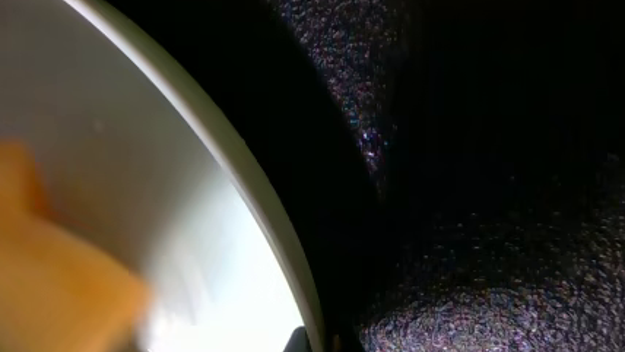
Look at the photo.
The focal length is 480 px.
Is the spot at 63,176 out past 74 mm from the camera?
Yes.
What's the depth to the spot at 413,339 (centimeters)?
Roughly 9.9 cm.
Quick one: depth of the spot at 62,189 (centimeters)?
Roughly 11.9 cm.
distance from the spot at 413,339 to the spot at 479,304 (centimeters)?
Roughly 1.7 cm.
